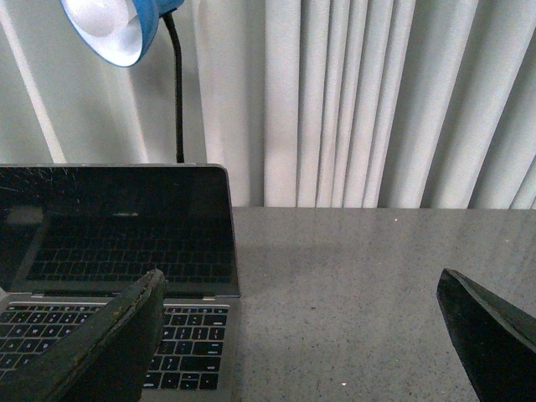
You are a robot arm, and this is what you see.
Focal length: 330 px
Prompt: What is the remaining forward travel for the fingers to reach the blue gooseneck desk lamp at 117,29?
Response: About 0.322 m

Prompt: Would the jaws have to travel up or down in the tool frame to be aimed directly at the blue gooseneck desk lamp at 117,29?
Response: Up

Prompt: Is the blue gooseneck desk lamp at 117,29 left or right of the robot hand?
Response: Left

